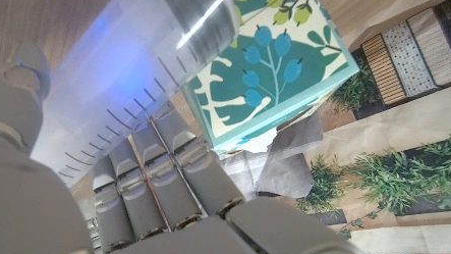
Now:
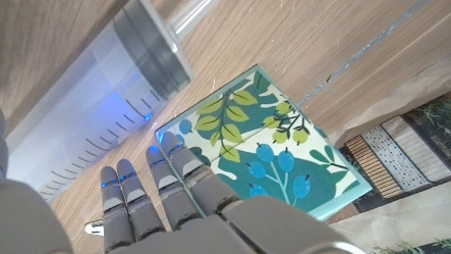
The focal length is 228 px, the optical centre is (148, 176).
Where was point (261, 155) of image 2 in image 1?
[258, 39]
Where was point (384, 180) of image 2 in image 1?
[390, 85]
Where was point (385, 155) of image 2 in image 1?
[400, 57]
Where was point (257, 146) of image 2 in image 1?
[256, 29]
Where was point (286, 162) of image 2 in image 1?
[282, 46]
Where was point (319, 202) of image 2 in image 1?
[305, 86]
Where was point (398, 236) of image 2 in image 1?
[387, 141]
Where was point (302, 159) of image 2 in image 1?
[299, 42]
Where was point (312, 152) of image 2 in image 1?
[310, 34]
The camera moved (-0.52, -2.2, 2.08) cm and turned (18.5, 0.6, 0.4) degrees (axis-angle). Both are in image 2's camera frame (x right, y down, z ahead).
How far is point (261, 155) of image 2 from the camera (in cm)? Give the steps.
Same point in image 1: (258, 39)
Lens distortion: small, but non-square pixels can throw off triangulation
Depth by eye ≈ 17.8 cm
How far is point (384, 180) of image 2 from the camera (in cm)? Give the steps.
Same point in image 1: (390, 85)
Lens distortion: small, but non-square pixels can throw off triangulation
Depth by eye ≈ 42.3 cm
